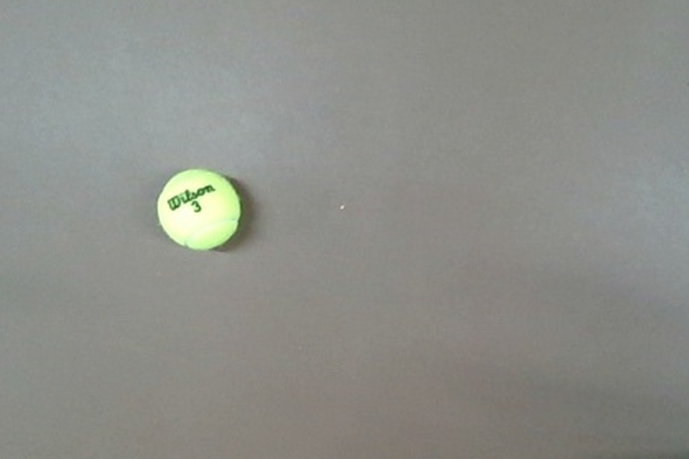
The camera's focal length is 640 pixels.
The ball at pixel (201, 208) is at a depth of 0.526 metres.
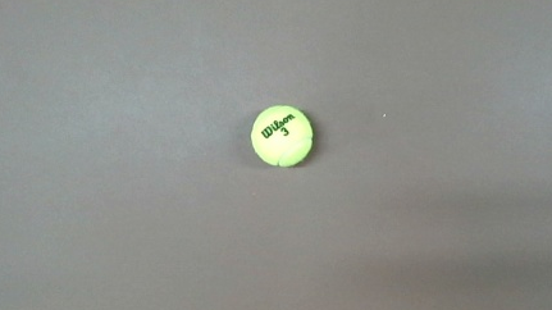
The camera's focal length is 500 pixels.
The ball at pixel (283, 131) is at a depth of 0.538 metres.
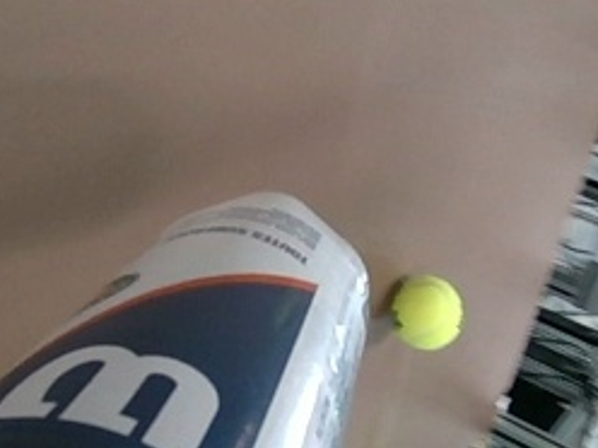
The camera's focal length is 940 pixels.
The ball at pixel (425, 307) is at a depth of 0.846 metres.
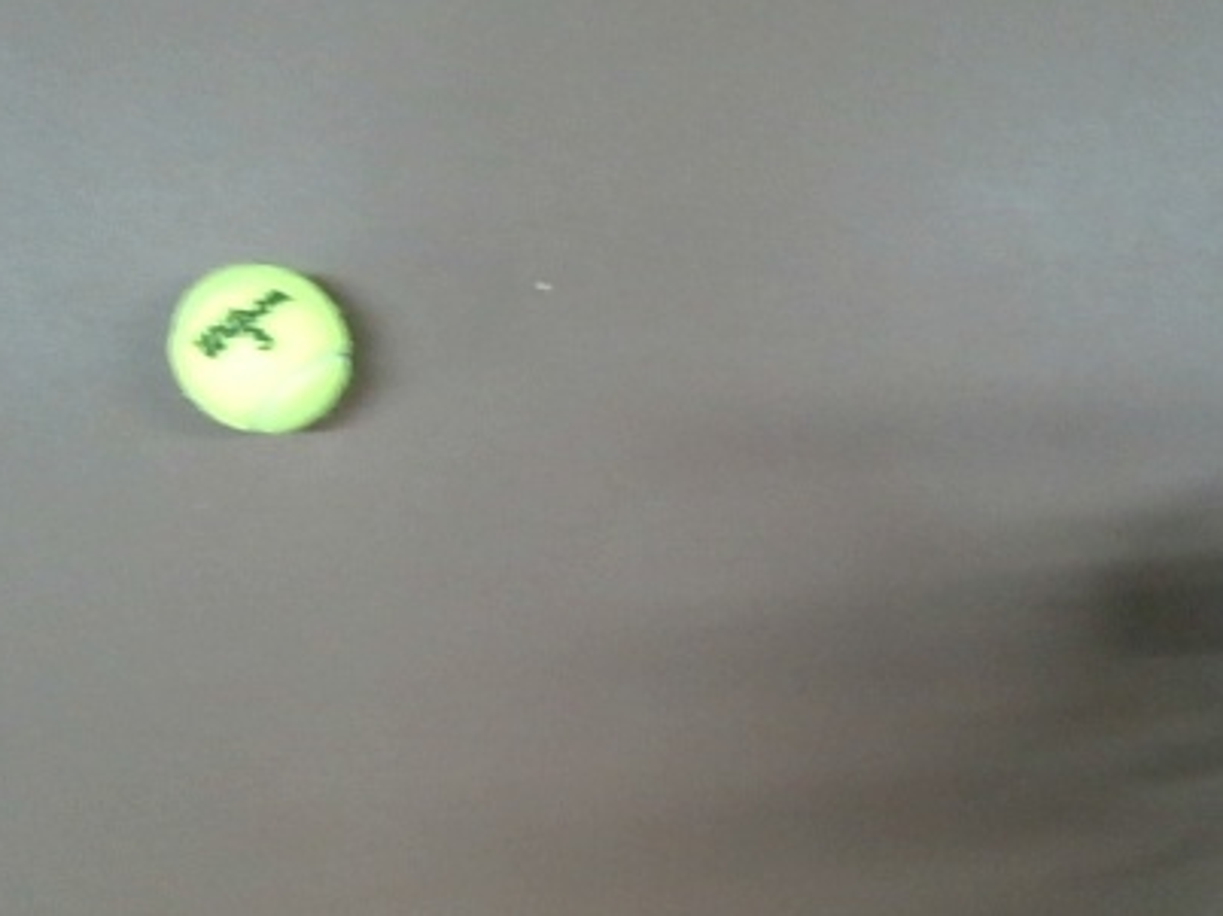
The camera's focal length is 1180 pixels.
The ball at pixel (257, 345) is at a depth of 0.462 metres.
